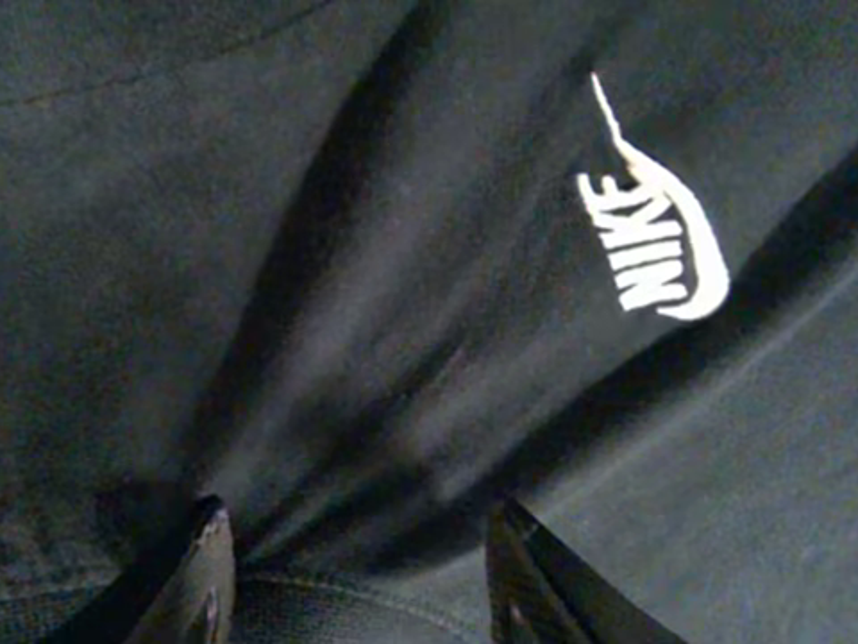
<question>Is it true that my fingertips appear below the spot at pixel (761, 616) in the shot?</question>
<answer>No.</answer>
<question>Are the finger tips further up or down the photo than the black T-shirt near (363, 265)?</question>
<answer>The finger tips are further down in the photo.</answer>
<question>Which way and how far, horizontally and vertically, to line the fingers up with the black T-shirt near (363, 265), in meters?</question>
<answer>Correction is 0.001 meters right and 0.036 meters up.</answer>
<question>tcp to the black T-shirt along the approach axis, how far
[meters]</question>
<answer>I'd say 0.027 meters.</answer>
